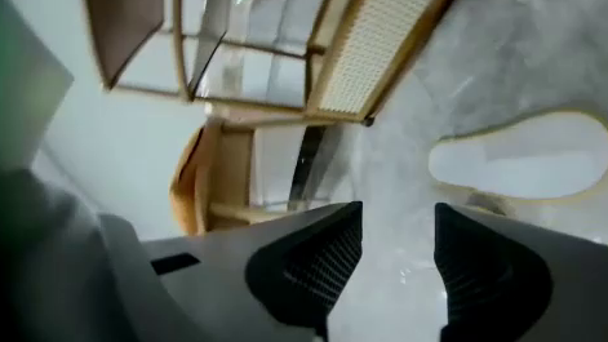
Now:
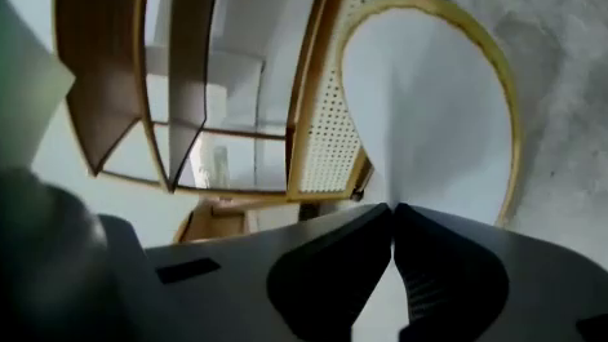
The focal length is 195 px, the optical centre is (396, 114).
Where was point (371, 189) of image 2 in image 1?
[382, 118]
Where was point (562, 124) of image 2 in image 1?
[578, 86]
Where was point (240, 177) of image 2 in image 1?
[254, 91]
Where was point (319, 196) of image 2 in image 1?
[334, 116]
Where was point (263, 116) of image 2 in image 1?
[286, 33]
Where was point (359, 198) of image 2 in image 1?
[369, 124]
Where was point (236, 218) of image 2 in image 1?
[245, 136]
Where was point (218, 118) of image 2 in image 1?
[239, 30]
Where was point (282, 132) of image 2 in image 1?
[302, 51]
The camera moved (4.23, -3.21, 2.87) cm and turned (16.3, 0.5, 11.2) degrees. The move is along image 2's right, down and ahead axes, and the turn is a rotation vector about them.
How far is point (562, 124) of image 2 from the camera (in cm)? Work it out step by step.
In image 1: (578, 86)
Lens distortion: too large to triangulate
Depth by eye ~ 16.7 cm
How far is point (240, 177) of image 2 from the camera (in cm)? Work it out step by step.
In image 1: (254, 91)
Lens distortion: too large to triangulate
Depth by eye ~ 59.4 cm
